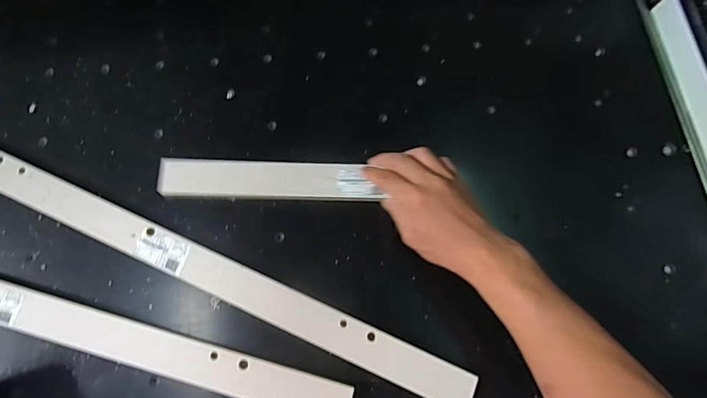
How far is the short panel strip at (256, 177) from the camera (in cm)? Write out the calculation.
Edge pixels: (158, 177), (374, 183)
Actual size ≈ 25.2 cm
Apparent size = sqrt((374 - 158)^2 + (183 - 177)^2) = 216 px
Focal length ≈ 440 px
Distance = focal length * actual size / apparent size = 440 * 25.2 / 216 = 51.3 cm
